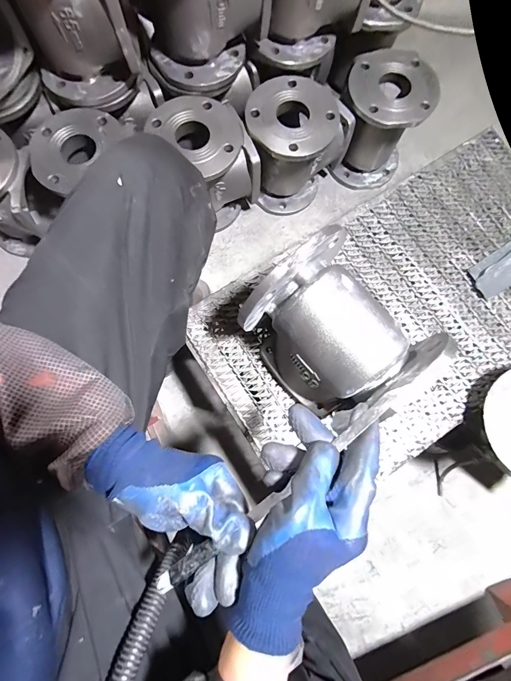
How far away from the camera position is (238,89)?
2.200 feet

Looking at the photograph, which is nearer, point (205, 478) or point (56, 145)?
point (205, 478)

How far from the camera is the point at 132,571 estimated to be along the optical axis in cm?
30.7

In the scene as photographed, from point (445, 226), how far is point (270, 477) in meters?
0.543

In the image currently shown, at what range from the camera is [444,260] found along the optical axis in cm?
55.0

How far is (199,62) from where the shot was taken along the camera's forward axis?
23.02 inches

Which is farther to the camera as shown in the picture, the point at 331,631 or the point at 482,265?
the point at 482,265

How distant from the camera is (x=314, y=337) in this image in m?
0.367

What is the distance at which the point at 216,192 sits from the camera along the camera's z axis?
675 mm

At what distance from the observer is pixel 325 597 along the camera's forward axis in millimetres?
634

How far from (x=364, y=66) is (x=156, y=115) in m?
0.422

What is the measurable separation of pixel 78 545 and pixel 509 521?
813mm

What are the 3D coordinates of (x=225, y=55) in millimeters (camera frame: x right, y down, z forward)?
(-58, -545, 604)

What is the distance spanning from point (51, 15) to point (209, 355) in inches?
22.01

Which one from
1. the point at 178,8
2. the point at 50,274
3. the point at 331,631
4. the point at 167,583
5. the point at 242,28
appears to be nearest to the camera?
the point at 167,583

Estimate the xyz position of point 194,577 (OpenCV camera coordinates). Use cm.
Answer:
(-4.9, 19.3, 25.7)

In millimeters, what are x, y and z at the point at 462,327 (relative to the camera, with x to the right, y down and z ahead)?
(347, -21, 529)

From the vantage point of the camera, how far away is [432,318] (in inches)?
20.92

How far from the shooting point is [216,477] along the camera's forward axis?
279 mm

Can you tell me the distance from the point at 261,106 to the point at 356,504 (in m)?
0.677

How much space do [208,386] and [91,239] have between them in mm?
429

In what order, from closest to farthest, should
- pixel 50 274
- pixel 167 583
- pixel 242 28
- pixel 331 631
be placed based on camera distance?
pixel 167 583 → pixel 50 274 → pixel 331 631 → pixel 242 28

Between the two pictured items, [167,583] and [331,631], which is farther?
[331,631]
